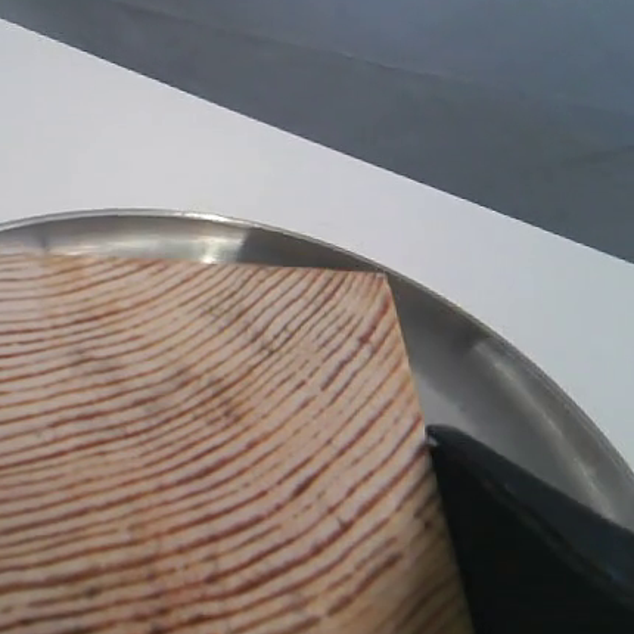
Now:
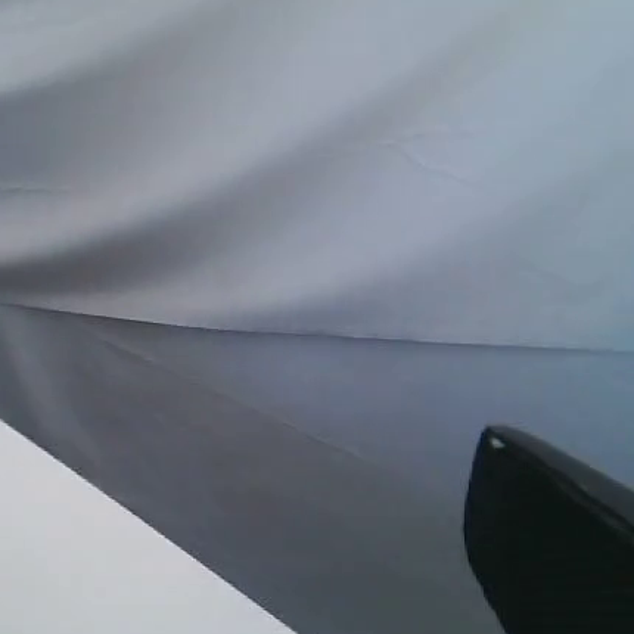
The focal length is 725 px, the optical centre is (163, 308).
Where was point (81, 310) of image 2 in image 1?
out of view
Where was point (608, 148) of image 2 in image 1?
out of view
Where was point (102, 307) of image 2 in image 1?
out of view
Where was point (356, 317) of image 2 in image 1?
out of view
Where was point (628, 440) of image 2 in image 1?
out of view
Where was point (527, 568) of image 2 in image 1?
on the gripper
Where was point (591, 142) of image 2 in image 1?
out of view
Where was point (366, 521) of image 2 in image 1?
[453, 171]
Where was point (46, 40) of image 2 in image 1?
out of view
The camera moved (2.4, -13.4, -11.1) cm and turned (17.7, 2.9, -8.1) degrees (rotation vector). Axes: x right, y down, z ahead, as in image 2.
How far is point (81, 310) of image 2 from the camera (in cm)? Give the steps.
In image 1: out of view, so can't triangulate
Depth ≈ 111.8 cm
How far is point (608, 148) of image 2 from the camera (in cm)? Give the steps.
In image 1: out of view, so can't triangulate
Depth ≈ 72.7 cm
